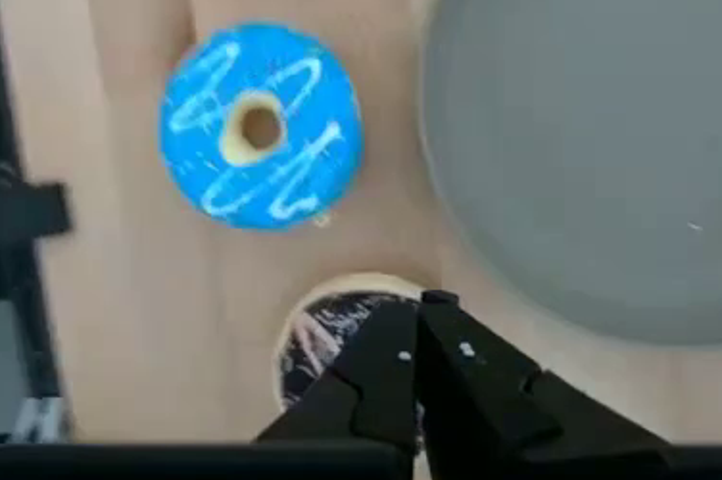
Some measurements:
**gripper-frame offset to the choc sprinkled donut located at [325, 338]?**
Left: 2.2cm, then down: 8.3cm, then forward: 12.4cm.

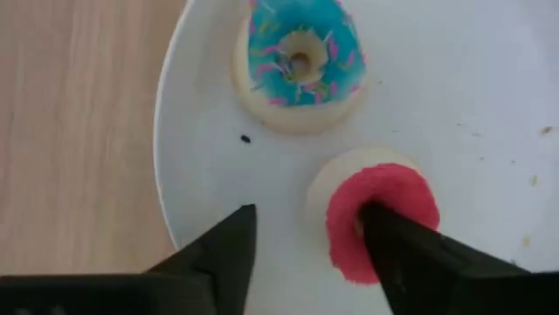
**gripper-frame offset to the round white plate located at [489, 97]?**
Right: 7.3cm, then up: 4.1cm, then forward: 1.8cm.

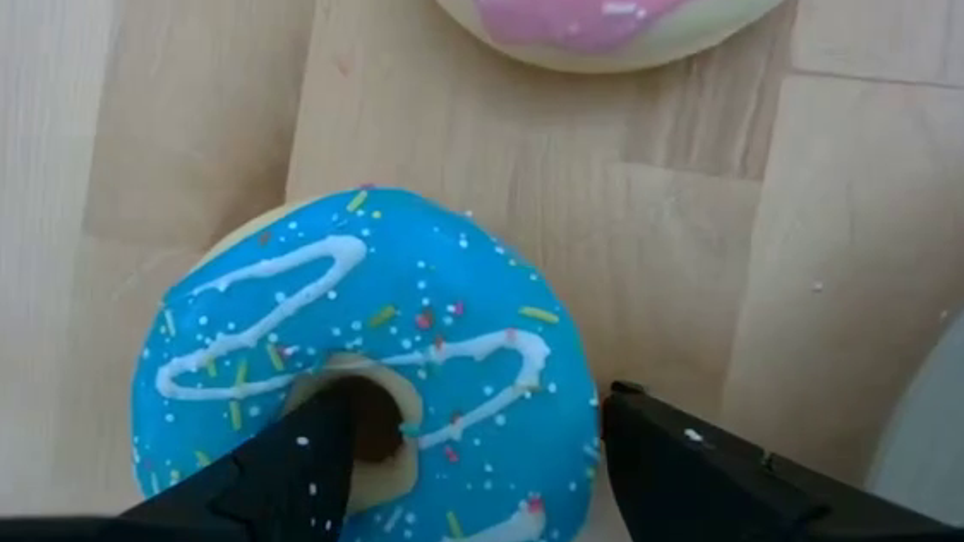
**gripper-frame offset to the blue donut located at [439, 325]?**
Left: 0.8cm, then up: 2.4cm, then back: 1.7cm.

